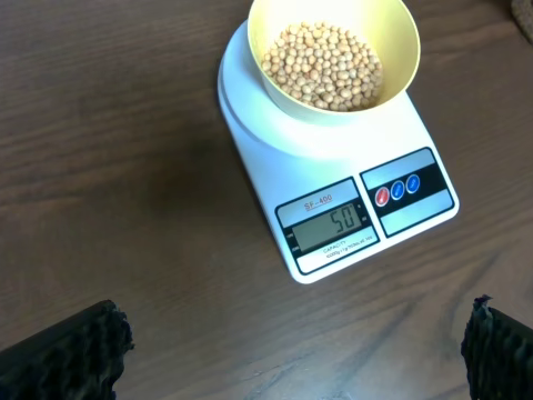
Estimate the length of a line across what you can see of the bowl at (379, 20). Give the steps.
Real span ≈ 11.4 cm
Edges: (255, 62), (418, 62)
Span in the image = 418 - 255 = 163 px
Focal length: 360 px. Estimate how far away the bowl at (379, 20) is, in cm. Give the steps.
Depth = focal length * real span / span in the image = 360 * 11.4 / 163 = 25.2 cm
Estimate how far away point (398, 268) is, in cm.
29.0
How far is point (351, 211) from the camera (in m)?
0.28
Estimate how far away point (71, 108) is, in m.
0.29
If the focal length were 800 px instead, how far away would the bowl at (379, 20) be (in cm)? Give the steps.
Depth = focal length * real span / span in the image = 800 * 11.4 / 163 = 56.0 cm
